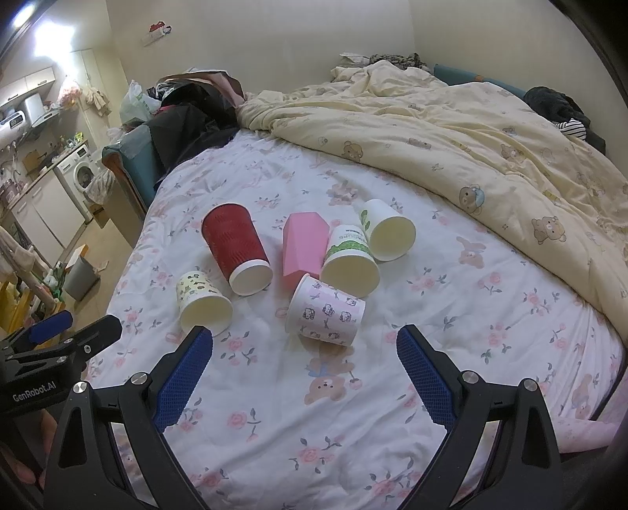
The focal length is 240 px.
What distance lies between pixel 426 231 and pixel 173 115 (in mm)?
916

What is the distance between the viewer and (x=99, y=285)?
112.5cm

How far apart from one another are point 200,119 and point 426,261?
108.2cm

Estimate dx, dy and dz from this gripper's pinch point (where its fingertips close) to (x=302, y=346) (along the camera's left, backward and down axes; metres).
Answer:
(0.003, -0.137, 0.061)

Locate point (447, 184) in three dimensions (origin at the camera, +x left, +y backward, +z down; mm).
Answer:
(-250, -354, -134)

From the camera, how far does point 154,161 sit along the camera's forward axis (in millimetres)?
581

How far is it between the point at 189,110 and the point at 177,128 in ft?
0.660

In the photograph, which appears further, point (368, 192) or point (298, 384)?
point (368, 192)

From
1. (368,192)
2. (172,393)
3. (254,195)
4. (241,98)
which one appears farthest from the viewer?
(241,98)

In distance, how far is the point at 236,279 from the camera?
0.294 meters

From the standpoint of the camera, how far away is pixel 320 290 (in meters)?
0.243

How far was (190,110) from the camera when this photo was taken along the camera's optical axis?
2.679 ft

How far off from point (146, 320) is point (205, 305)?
0.149 metres

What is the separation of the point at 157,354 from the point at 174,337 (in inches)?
1.45

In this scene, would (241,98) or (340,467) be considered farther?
(241,98)

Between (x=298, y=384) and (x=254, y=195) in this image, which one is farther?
(x=254, y=195)

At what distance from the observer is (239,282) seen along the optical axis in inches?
11.83

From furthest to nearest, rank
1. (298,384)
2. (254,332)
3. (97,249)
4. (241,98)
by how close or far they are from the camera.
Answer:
(97,249), (241,98), (254,332), (298,384)

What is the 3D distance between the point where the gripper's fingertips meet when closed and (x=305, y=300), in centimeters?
10.7

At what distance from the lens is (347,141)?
50.2 cm

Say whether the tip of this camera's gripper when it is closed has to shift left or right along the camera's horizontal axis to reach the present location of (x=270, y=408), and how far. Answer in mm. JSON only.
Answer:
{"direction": "left", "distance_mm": 36}

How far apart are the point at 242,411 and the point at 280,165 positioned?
0.542 m

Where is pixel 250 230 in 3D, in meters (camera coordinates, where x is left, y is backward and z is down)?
(0.077, -0.340, -0.044)

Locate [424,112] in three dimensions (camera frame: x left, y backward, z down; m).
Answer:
(-0.403, -0.620, -0.499)

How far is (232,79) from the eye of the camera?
3.238 ft

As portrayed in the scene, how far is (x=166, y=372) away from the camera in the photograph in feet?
0.242

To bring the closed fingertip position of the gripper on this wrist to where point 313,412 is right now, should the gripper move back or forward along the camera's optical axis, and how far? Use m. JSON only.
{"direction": "forward", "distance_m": 0.075}
